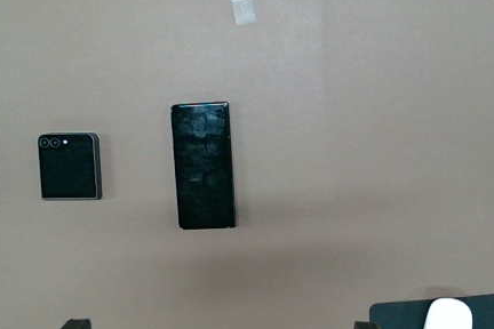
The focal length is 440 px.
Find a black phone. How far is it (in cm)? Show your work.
Location: (200, 125)
Edge pixels: (199, 103), (207, 228)
Size in pixels = sqrt((207 - 199)**2 + (228 - 103)**2) = 125 px
Physical size ~ 15.7 cm
Distance from the camera = focal length * physical size / size in pixels = 440 * 15.7 / 125 = 55.3 cm
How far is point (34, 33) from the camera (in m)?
0.540
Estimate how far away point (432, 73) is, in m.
0.530
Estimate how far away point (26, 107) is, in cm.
55.4
